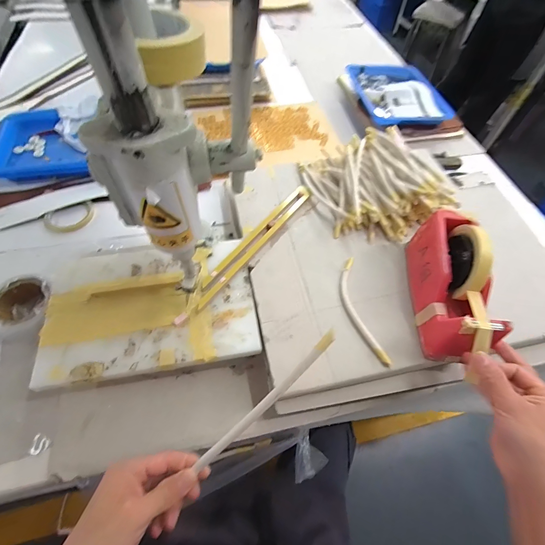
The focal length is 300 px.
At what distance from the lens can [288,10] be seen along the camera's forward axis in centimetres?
114.7

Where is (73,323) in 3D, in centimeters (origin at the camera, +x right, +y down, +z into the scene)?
(-28.0, 7.2, 42.9)

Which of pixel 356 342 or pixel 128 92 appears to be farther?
pixel 356 342

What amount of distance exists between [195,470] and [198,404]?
5.92 inches

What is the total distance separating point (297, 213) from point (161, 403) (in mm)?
381

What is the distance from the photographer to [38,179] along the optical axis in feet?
2.22

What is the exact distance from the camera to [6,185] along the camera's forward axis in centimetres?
63.0

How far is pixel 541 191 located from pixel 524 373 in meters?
1.80

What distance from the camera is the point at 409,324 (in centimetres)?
45.0

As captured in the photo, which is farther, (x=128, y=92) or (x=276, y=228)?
(x=276, y=228)

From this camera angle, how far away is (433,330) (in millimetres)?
411

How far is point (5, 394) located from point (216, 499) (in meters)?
0.37

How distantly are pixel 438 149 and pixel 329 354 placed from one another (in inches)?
25.40

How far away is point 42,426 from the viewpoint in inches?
15.85

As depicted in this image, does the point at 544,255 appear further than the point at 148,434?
Yes

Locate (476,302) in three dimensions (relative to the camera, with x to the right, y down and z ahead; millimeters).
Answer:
(250, 37, 373)

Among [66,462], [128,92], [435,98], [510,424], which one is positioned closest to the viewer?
[128,92]

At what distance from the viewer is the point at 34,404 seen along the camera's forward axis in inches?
16.73

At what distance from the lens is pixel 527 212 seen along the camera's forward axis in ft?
2.21

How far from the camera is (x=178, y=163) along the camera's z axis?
25.9 centimetres

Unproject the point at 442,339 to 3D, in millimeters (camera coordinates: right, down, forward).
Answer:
(222, 88, 400)

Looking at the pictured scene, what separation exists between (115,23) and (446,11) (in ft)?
7.40

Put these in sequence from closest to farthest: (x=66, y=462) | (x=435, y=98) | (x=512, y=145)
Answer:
(x=66, y=462), (x=435, y=98), (x=512, y=145)
